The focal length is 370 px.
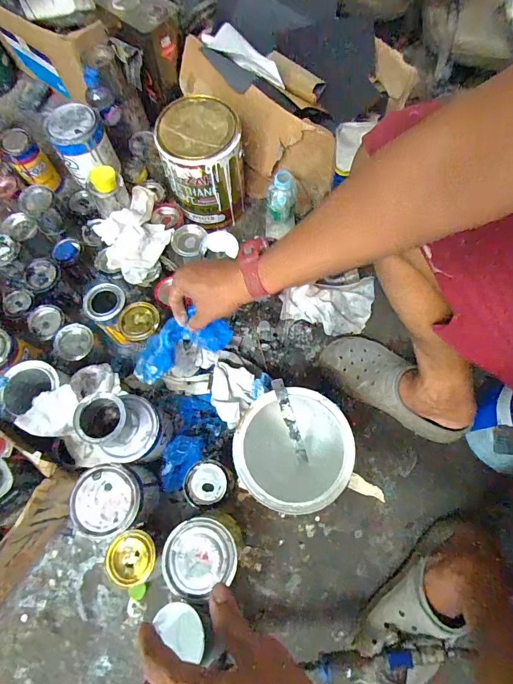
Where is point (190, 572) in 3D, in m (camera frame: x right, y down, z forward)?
(-0.093, 0.321, 0.516)

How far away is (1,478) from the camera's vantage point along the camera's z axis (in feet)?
1.709

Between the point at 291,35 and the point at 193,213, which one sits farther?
the point at 291,35

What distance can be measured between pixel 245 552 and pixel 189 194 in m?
0.684

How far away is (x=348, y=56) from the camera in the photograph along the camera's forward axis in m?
0.892

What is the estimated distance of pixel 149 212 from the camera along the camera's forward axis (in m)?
0.778

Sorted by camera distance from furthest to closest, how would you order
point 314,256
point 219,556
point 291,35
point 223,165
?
point 291,35, point 223,165, point 219,556, point 314,256

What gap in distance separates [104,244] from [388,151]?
621 millimetres

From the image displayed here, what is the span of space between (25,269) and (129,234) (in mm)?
211

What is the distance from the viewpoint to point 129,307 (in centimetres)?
65.9

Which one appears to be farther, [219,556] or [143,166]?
[143,166]

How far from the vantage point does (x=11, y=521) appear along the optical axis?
0.596m

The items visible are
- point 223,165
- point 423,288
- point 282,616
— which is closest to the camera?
point 423,288

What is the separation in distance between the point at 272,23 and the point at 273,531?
1.129 metres

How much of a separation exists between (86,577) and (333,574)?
425 mm

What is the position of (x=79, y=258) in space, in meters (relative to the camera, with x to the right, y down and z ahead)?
(-0.367, -0.173, 0.765)

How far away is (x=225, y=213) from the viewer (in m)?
0.817

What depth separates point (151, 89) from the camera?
857 mm

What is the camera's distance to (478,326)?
409 millimetres

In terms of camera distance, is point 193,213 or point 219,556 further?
point 193,213

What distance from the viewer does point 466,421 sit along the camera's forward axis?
2.040ft

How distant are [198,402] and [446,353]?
0.437 m

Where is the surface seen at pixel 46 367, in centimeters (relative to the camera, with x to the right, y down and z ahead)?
(-35.7, 4.3, 62.8)
